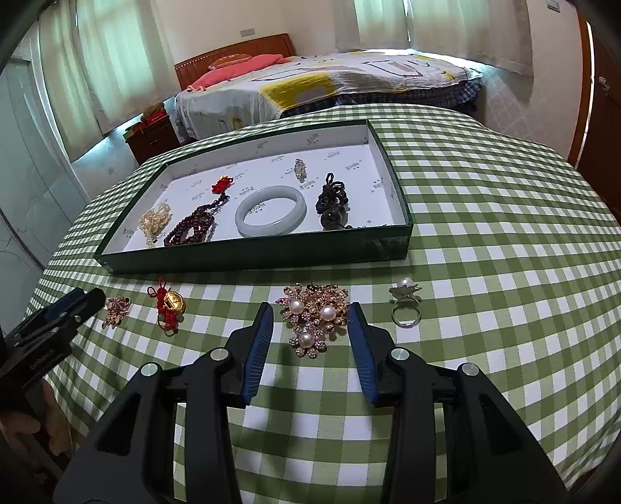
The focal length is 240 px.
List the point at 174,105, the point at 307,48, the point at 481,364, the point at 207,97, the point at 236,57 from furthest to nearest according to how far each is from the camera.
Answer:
the point at 307,48 > the point at 174,105 > the point at 236,57 > the point at 207,97 > the point at 481,364

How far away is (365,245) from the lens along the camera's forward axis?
0.515 ft

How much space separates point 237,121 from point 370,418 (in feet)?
2.765

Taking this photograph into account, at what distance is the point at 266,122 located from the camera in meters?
0.501

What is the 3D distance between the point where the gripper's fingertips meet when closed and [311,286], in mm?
33

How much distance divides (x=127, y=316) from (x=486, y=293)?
30.8cm

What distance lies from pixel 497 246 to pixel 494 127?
5.400 ft

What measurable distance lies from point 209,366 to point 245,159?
12.72 inches

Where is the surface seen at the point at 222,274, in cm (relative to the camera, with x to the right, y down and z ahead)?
(-7.4, 2.1, 19.1)

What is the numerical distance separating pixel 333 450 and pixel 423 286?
4.69 inches

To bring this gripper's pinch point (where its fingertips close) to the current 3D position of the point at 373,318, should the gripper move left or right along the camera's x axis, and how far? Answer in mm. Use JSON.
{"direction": "right", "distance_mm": 39}

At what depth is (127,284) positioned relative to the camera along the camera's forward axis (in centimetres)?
20.6

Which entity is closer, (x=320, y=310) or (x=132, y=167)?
(x=320, y=310)

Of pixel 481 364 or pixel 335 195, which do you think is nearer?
pixel 481 364

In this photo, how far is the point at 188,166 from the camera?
1.116 ft

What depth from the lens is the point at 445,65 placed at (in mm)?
905

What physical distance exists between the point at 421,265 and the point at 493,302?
0.208 feet

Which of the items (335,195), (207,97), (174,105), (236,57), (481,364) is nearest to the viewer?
(481,364)

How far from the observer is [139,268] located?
202mm

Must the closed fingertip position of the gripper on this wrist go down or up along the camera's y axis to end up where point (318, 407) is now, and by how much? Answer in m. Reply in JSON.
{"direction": "down", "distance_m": 0.051}

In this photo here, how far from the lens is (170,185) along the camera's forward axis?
0.342 meters

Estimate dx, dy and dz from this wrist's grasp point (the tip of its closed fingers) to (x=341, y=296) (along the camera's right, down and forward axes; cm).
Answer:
(1.8, -0.8, 1.6)

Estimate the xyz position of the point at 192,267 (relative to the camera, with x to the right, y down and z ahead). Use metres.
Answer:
(-0.104, 0.016, 0.192)

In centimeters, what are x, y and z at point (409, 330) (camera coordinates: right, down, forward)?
(6.1, 5.0, 13.3)

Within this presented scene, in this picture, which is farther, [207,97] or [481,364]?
[207,97]

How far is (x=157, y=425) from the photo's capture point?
42 mm

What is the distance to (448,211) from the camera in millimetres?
194
